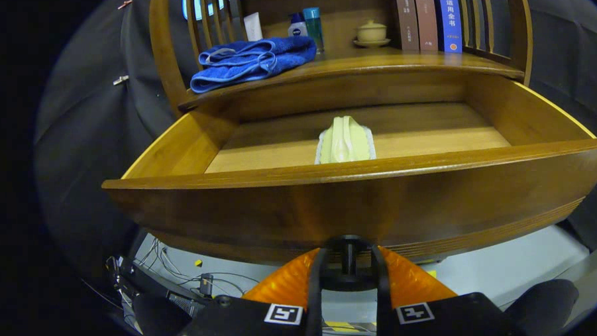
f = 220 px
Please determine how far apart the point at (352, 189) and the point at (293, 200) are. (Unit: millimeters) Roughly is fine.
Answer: 32 mm
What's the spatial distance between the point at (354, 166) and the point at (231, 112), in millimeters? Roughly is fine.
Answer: 368 mm
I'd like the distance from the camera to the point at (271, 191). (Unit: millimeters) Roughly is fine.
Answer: 113 mm
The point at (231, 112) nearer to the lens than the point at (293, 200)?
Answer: no
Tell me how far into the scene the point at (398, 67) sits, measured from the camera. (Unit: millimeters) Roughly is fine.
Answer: 209 mm
